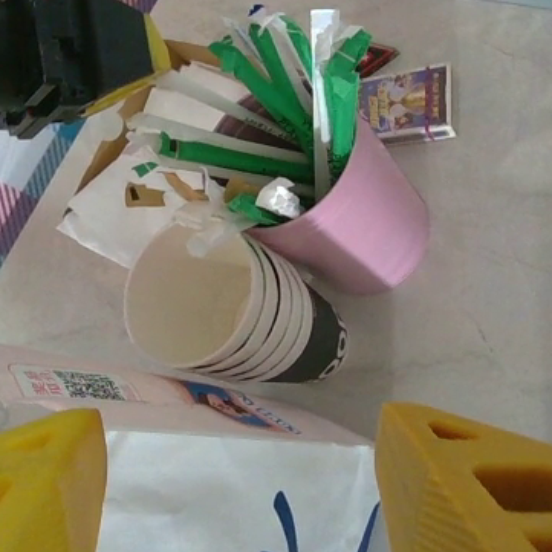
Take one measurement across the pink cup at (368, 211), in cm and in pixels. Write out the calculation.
Physical size ~ 9.0 cm
Edge pixels: (311, 270), (404, 176)
Size in the image = sqrt((404 - 311)**2 + (270 - 176)**2) = 132 px
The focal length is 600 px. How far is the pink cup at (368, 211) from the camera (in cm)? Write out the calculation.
Distance = focal length * physical size / size in the image = 600 * 9.0 / 132 = 40.9 cm
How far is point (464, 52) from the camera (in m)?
0.497
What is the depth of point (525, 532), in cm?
5.7
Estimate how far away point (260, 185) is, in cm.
33.6
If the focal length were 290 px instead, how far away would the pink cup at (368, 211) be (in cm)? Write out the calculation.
Distance = focal length * physical size / size in the image = 290 * 9.0 / 132 = 19.8 cm
